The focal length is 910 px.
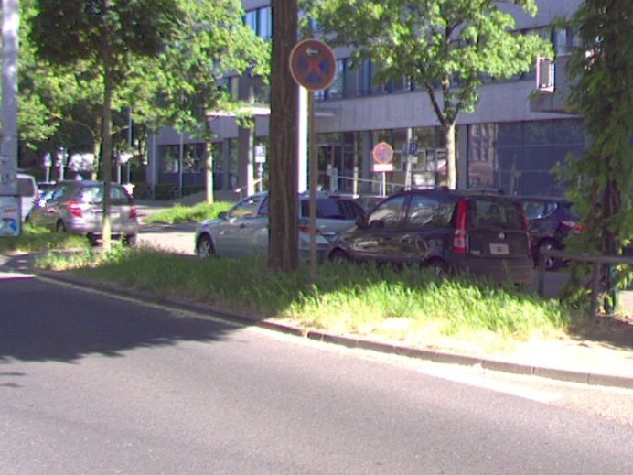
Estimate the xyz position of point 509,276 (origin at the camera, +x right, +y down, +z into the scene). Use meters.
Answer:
(2.55, 0.52, 11.97)

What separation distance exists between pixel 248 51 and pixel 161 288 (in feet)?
86.2

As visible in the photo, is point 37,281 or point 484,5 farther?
point 484,5

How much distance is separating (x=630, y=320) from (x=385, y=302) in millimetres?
2916

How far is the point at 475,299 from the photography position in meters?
9.84

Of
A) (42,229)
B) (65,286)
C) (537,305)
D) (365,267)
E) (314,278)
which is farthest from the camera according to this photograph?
(42,229)

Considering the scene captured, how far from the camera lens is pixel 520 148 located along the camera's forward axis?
37.5m

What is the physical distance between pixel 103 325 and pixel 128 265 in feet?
13.8

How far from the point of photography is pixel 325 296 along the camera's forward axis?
1062 cm

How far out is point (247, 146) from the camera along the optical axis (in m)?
49.9

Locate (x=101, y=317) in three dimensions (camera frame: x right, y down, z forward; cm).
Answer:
(-246, 89, 1172)

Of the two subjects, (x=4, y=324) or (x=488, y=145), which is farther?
(x=488, y=145)

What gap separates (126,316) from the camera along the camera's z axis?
38.7 feet

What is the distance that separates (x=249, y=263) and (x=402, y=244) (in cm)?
263

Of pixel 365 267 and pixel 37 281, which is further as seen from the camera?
pixel 37 281

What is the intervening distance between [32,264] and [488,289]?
9.55m

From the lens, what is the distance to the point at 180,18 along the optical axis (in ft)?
55.4

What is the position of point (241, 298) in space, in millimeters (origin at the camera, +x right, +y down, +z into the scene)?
(-841, 696, 11387)

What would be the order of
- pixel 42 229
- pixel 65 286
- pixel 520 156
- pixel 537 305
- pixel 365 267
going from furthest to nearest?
pixel 520 156 > pixel 42 229 > pixel 65 286 > pixel 365 267 > pixel 537 305

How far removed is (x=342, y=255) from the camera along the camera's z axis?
45.4 ft

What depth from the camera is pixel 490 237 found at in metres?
11.8

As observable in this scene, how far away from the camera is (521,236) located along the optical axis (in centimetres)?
1222

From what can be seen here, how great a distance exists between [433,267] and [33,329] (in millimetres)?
4699
